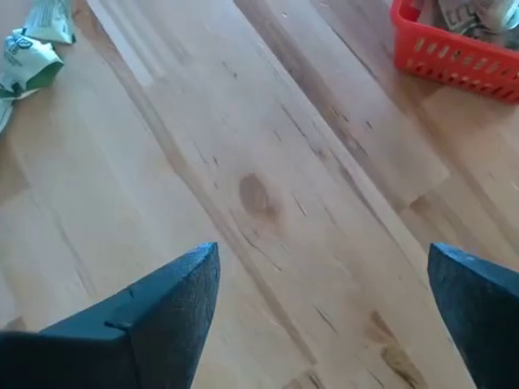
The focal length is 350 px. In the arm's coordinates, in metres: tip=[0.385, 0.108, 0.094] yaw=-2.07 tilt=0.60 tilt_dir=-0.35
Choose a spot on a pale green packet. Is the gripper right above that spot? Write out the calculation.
Pale green packet: pixel (31, 61)
Spot straight below the gripper: (331, 267)
Error right in the picture ~ -0.188 m
Error up in the picture ~ 0.128 m
Picture right, in the arm's axes = (cos(yaw), sin(yaw)) = (cos(-2.07), sin(-2.07)) = (-0.479, -0.878)
Picture up, in the arm's axes = (-sin(yaw), cos(yaw)) = (0.878, -0.479)
Move = error right * picture right + error up * picture up = -0.188 * (-0.479, -0.878) + 0.128 * (0.878, -0.479) = (0.202, 0.104) m
Target = tip + move = (0.385, 0.108) + (0.202, 0.104) = (0.587, 0.212) m
Length of the move = sqrt(0.202**2 + 0.104**2) = 0.227 m
Lined up (within 0.02 m)? 0.227 >= 0.02, so no
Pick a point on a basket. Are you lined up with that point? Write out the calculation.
Basket: pixel (449, 58)
Spot straight below the gripper: (331, 267)
Error right in the picture ~ 0.068 m
Error up in the picture ~ 0.115 m
Picture right, in the arm's axes = (cos(yaw), sin(yaw)) = (cos(-2.07), sin(-2.07)) = (-0.479, -0.878)
Picture up, in the arm's axes = (-sin(yaw), cos(yaw)) = (0.878, -0.479)
Move = error right * picture right + error up * picture up = 0.068 * (-0.479, -0.878) + 0.115 * (0.878, -0.479) = (0.068, -0.115) m
Target = tip + move = (0.385, 0.108) + (0.068, -0.115) = (0.453, -0.007) m
Length of the move = sqrt(0.068**2 + (-0.115)**2) = 0.134 m
Lined up (within 0.02 m)? 0.134 >= 0.02, so no
